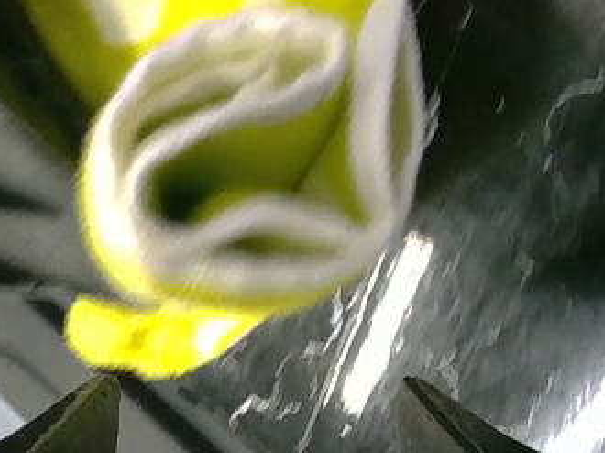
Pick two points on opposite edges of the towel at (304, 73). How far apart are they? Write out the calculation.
Actual size ≈ 5.2 cm
Endpoints: (100, 110), (417, 53)
Apparent size = sqrt((417 - 100)^2 + (110 - 53)^2) = 322 px
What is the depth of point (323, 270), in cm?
11.2
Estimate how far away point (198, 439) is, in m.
0.291
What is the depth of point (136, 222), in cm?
10.1
